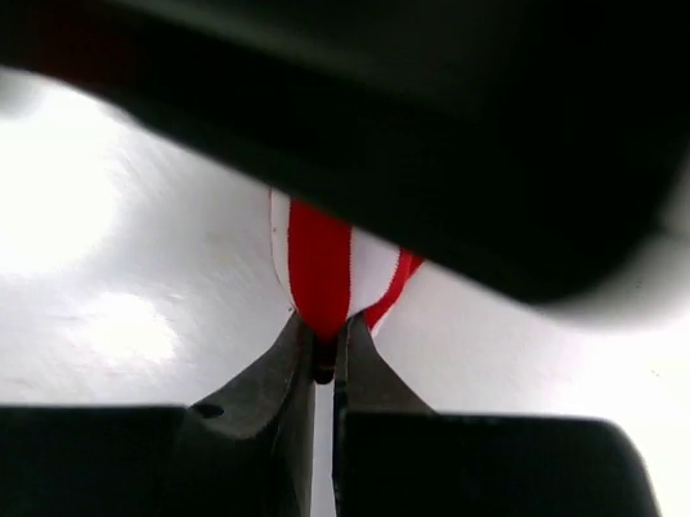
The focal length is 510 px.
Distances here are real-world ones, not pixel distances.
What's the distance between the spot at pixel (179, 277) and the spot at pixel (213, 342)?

around 2.4 cm

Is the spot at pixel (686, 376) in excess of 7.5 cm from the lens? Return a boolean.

true

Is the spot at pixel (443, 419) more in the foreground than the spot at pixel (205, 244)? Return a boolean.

true

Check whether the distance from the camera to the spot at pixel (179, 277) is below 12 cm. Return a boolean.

false

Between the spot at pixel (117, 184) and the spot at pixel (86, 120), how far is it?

around 2.4 cm

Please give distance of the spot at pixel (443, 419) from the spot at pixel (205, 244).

around 14.6 cm

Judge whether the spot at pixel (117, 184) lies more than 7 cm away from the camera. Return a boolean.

true

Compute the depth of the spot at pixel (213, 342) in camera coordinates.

around 16.8 cm

